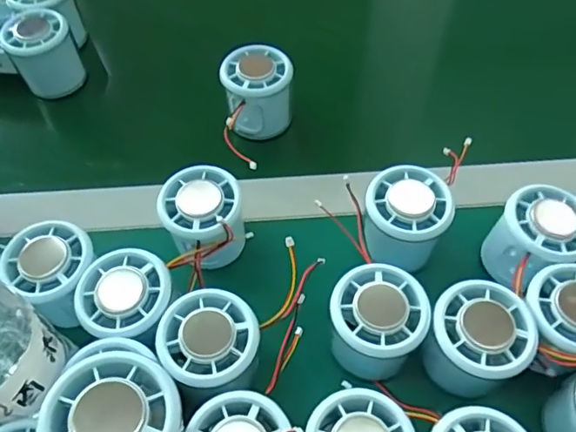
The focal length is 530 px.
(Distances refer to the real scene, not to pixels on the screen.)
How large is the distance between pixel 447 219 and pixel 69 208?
0.316 m

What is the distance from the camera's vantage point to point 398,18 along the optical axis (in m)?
0.849

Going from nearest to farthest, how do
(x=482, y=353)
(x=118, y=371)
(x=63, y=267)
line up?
(x=118, y=371) → (x=482, y=353) → (x=63, y=267)

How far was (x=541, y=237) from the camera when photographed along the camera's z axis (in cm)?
33.1

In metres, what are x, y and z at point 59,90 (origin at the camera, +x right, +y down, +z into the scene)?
(-0.212, -0.117, 0.490)

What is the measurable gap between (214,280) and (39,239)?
118 millimetres

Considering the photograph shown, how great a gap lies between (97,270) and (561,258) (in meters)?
0.286

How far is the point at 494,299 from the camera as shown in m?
0.312

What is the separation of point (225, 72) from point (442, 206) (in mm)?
201

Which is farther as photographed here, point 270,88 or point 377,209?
point 270,88

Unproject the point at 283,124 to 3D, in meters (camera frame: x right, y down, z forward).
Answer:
(-0.004, -0.079, 0.458)

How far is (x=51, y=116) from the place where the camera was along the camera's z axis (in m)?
0.513

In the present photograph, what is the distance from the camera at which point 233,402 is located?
0.280 meters

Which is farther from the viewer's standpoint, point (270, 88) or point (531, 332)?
point (270, 88)

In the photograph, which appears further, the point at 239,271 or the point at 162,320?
the point at 239,271

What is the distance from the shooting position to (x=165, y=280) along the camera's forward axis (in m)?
0.319

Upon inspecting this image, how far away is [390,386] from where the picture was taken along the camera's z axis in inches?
13.36

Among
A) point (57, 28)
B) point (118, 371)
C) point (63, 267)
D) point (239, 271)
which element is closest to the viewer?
point (118, 371)

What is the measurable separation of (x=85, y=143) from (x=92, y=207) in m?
0.118

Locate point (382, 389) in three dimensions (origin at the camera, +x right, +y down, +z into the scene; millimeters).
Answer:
(60, 111, 337)

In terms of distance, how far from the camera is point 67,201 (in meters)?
0.457

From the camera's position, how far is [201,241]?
0.351 m

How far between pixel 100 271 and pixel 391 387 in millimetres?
197
